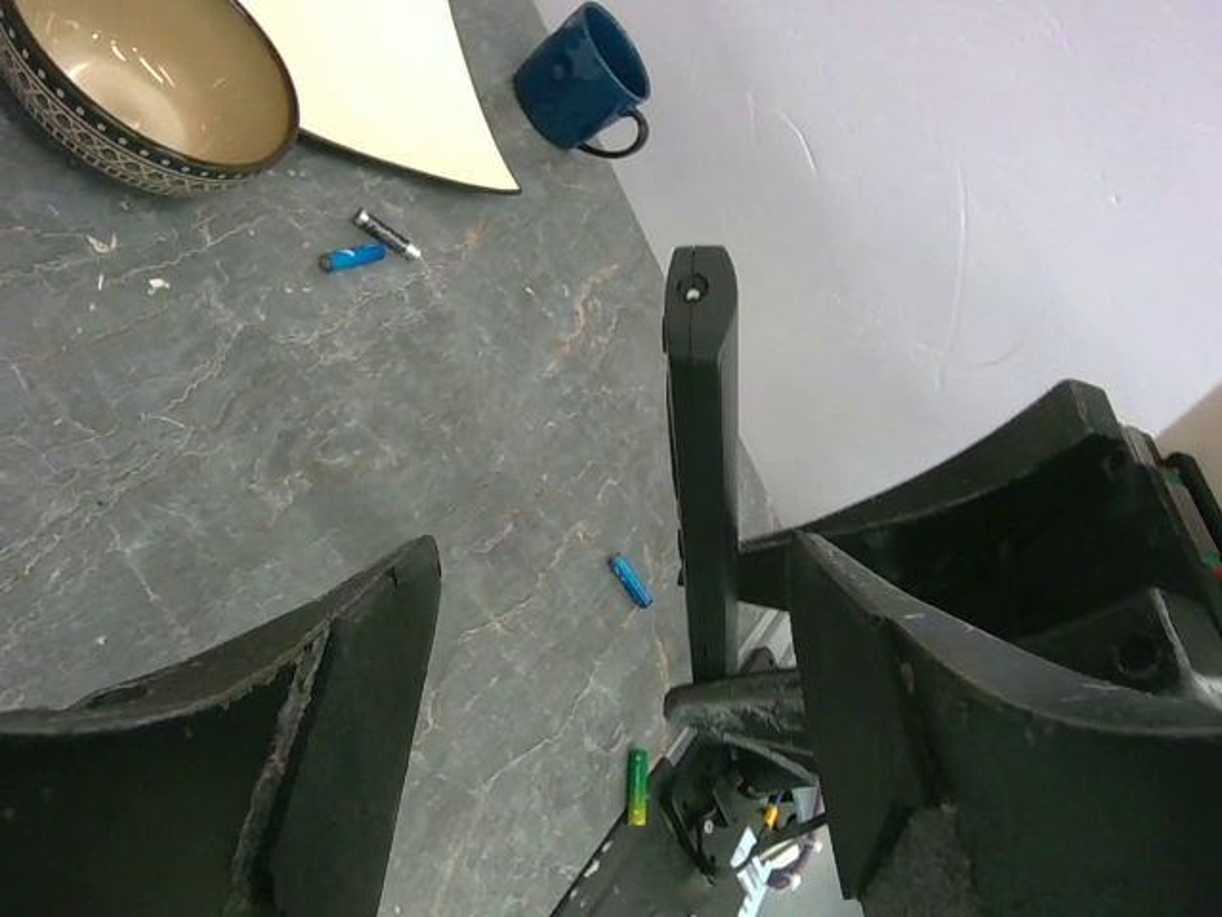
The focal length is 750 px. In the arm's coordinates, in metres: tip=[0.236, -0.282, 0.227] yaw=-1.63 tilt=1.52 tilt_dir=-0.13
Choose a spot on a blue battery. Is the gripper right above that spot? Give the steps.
Blue battery: pixel (617, 562)
Where the gripper would land: (151, 748)
Gap right in the image: about 0.247 m
Gap up in the image: about 0.170 m
Image right, in the arm's axes = (cos(yaw), sin(yaw)) = (cos(-1.63), sin(-1.63)) = (-0.059, -0.998)
Image up, in the arm's axes = (-sin(yaw), cos(yaw)) = (0.998, -0.059)
Move = gap right * image right + gap up * image up = 0.247 * (-0.059, -0.998) + 0.170 * (0.998, -0.059) = (0.155, -0.257) m
New position = tip + move = (0.236, -0.282) + (0.155, -0.257) = (0.391, -0.539) m
Distance to move = sqrt(0.155^2 + (-0.257)^2) = 0.300 m
Lined up (within 0.02 m)? 0.300 >= 0.02, so no
